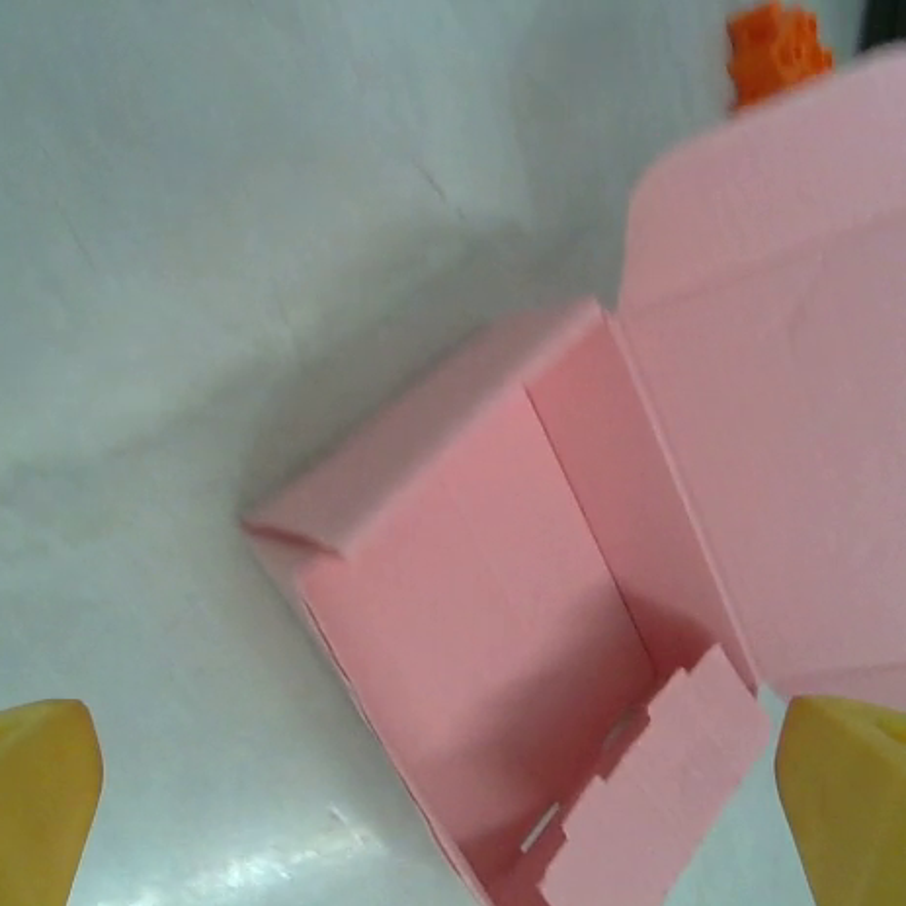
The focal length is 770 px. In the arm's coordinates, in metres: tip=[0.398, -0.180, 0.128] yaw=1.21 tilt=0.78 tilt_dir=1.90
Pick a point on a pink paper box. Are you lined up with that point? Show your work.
Pink paper box: pixel (782, 473)
Going straight down, the gripper lands at: (154, 608)
Error right in the image ≈ 0.154 m
Error up in the image ≈ 0.029 m
Image right, in the arm's axes = (cos(yaw), sin(yaw)) = (cos(1.21), sin(1.21)) = (0.353, 0.936)
Image up, in the arm's axes = (-sin(yaw), cos(yaw)) = (-0.936, 0.353)
Move = error right · image right + error up · image up = 0.154 · (0.353, 0.936) + 0.029 · (-0.936, 0.353) = (0.027, 0.154) m
New position = tip + move = (0.398, -0.180) + (0.027, 0.154) = (0.425, -0.026) m
Length of the move = √(0.027² + 0.154²) = 0.156 m
Lined up (within 0.02 m)? 0.156 ≥ 0.02, so no
